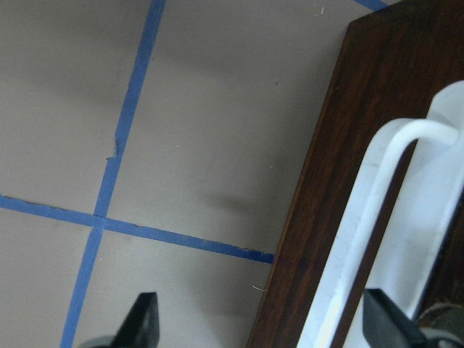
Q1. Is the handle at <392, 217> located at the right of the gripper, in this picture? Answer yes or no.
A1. yes

